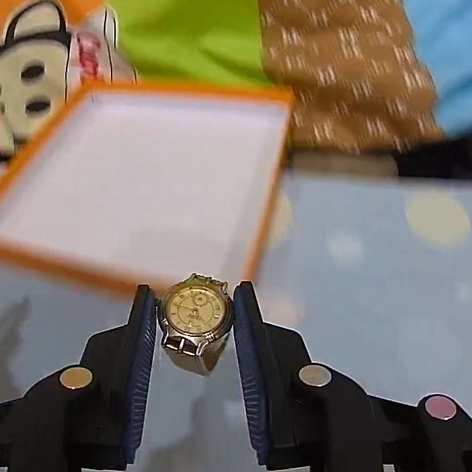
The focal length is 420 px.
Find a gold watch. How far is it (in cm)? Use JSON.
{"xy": [195, 323], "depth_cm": 11.3}
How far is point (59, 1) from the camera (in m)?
0.37
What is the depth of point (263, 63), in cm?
35.8
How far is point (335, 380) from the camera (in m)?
0.07
